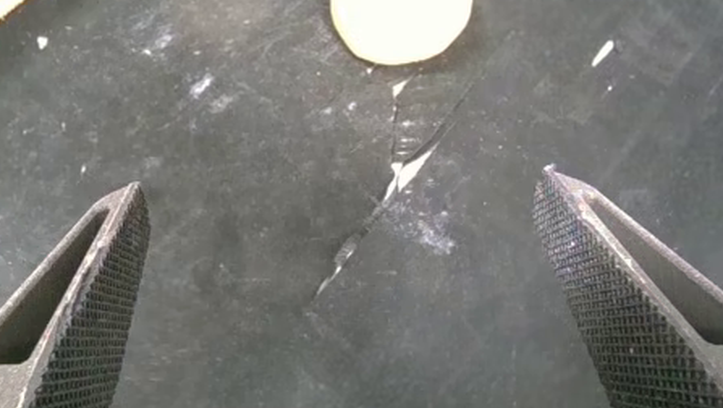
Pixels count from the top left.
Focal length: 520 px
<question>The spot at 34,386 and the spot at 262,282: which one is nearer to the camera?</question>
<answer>The spot at 34,386.</answer>
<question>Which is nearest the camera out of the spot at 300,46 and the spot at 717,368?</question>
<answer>The spot at 717,368.</answer>
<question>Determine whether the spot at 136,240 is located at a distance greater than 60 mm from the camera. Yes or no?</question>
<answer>Yes.</answer>
